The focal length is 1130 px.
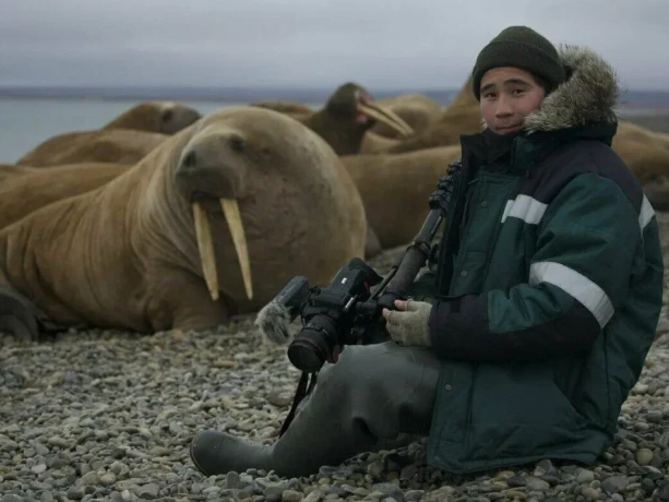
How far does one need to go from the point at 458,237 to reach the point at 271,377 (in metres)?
1.92

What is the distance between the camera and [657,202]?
11.0m

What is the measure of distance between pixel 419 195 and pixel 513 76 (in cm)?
522

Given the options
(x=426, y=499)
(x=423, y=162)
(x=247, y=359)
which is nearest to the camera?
(x=426, y=499)

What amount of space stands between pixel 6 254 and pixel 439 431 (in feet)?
15.4

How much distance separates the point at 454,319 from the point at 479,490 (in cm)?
39

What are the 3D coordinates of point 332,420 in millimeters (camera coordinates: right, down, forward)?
(-5, 418, 2788)

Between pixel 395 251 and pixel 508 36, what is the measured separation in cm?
537

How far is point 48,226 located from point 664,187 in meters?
6.39

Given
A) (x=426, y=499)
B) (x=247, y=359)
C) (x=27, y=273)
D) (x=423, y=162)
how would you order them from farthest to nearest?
(x=423, y=162)
(x=27, y=273)
(x=247, y=359)
(x=426, y=499)

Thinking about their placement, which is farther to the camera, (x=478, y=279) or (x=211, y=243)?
(x=211, y=243)

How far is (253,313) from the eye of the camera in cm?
585

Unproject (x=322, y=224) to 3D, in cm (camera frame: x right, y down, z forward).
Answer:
(-6, -13, 564)

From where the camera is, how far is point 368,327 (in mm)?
2973

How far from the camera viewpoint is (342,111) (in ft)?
31.0

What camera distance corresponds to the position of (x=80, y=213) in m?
6.67

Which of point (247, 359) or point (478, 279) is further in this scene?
point (247, 359)

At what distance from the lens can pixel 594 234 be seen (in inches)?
98.0

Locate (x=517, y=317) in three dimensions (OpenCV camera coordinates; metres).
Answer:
(0.41, 0.15, 2.50)

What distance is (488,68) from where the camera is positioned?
277 cm

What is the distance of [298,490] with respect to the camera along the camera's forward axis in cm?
275

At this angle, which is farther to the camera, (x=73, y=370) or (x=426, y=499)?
(x=73, y=370)

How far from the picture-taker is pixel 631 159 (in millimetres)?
10551
